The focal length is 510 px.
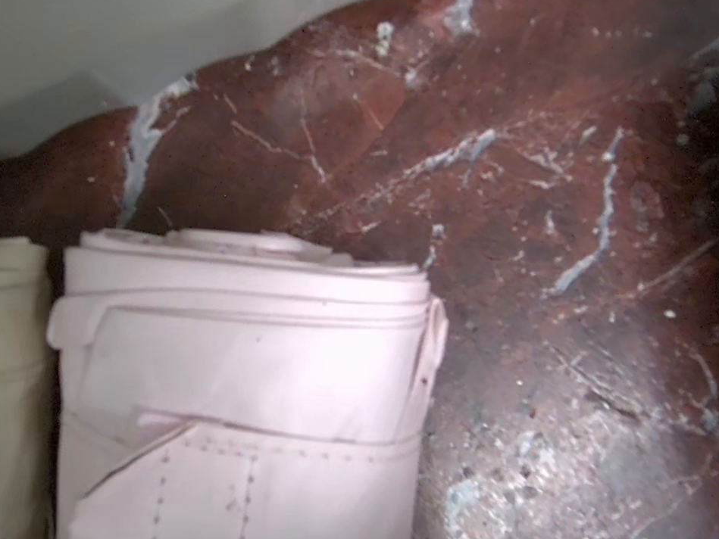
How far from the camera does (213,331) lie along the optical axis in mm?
76

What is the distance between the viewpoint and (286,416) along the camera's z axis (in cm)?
7.7

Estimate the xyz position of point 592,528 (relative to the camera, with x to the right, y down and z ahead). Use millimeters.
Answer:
(52, 57, 128)

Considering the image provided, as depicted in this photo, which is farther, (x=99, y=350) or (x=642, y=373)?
(x=642, y=373)

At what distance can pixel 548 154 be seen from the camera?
0.425 ft

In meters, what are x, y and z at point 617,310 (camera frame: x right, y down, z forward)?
(0.057, 0.010, 0.130)

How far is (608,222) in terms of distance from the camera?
131 millimetres

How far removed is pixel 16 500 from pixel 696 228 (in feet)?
0.51

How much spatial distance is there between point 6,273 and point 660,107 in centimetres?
14.4

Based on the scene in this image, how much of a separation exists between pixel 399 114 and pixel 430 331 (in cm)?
5.6

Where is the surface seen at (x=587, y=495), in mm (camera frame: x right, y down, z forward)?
(51, 50, 128)

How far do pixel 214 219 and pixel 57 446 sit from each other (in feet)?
0.20

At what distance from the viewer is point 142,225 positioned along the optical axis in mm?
116

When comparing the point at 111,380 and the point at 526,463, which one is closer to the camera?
the point at 111,380

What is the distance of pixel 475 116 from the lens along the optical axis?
5.03 inches

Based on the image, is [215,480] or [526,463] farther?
[526,463]

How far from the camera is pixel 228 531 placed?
2.93 inches

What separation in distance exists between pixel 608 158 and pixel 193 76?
3.84 inches

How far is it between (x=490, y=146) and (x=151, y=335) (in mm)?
88

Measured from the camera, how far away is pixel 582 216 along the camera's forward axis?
13.0cm

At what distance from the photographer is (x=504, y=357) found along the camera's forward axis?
12.7 centimetres
